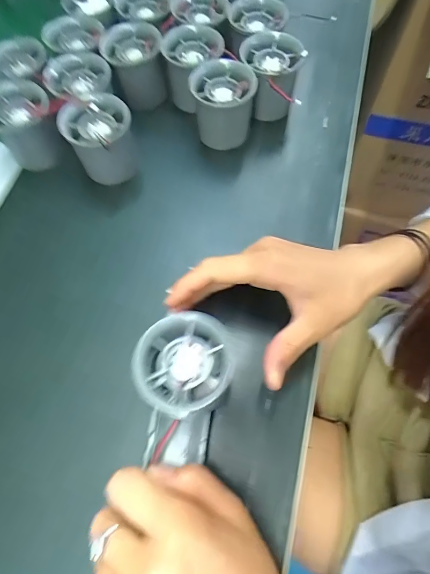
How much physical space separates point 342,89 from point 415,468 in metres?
0.48

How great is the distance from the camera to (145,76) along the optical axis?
32.3 centimetres

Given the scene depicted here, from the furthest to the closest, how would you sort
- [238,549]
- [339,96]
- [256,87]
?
[339,96] > [256,87] > [238,549]

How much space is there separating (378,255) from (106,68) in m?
0.27

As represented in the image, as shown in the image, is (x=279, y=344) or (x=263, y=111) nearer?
(x=279, y=344)

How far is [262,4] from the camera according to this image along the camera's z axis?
13.26 inches

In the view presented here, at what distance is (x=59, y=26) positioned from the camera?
12.70 inches

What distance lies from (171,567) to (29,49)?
0.41 metres

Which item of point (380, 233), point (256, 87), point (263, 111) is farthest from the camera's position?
point (380, 233)

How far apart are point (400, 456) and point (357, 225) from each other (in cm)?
46.9

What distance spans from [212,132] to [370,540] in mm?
397

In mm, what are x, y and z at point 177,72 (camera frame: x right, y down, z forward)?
(-34, -194, 314)

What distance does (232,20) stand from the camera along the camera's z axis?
1.082ft

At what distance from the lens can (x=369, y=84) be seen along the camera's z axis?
49.0cm

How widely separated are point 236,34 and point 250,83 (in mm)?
75

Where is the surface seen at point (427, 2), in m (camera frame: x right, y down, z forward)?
(0.206, -0.276, 0.338)

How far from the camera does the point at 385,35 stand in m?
0.39

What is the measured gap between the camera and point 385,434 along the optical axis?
0.37m

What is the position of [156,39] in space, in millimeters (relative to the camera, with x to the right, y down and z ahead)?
(-53, -225, 317)

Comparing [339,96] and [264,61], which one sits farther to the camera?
[339,96]

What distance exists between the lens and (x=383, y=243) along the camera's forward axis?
0.27 meters

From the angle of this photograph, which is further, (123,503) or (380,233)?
(380,233)

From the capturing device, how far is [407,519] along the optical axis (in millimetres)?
302
